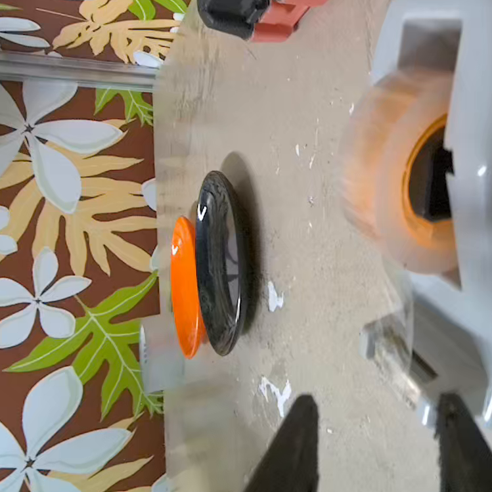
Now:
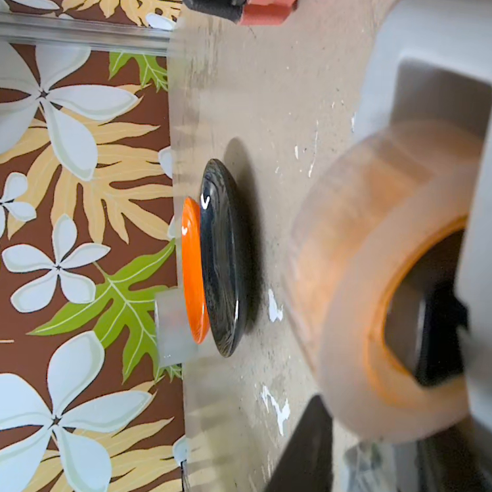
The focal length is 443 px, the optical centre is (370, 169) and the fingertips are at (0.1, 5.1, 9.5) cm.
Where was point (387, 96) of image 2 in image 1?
[395, 48]
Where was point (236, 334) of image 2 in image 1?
[236, 330]
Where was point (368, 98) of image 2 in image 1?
[380, 55]
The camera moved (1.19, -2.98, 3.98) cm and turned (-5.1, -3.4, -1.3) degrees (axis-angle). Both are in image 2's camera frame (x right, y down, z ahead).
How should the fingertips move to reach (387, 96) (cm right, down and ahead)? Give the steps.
Match in image 1: (395, 48)
Lens distortion: small, but non-square pixels can throw off triangulation
Depth by eye: about 7.6 cm
Right of the camera = (x - centre x) * depth / focal length = (387 - 370) * 7.6 / 443 = 0.3 cm
Down from the camera = (y - centre y) * depth / focal length = (96 - 169) * 7.6 / 443 = -1.3 cm
Offset = (right, down, depth) - fingertips = (0.3, -1.3, 7.6) - (0.1, 5.1, 9.5) = (0.2, -6.4, -1.9) cm
If I closed now, would that point be between the fingertips? no
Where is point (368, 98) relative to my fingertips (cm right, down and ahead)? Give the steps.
Match in image 1: (380, 55)
Lens distortion: small
Corrected for the turn = (380, 55) rotated by (5.1, 3.4, 1.3) degrees = (410, 12)
Shift in y = 12 - 98 = -86 px
Pixels from centre = 12 - 169 = -157 px
Depth = (focal length * move down - pixels from centre * move ahead) / shift = (443 * (-2.98) - (-157) * 3.98) / (-86) = (-1320.14 - (-624.86)) / (-86) = -695.28 / (-86) = 8.1 cm
Right of the camera = (x - centre x) * depth / focal length = (368 - 370) * 8.1 / 443 = 0.0 cm
Down from the camera = (y - centre y) * depth / focal length = (98 - 169) * 8.1 / 443 = -1.3 cm
Offset = (right, down, depth) - fingertips = (0.0, -1.3, 8.1) - (0.1, 5.1, 9.5) = (-0.1, -6.4, -1.4) cm
If I closed now, would that point be between the fingertips? no
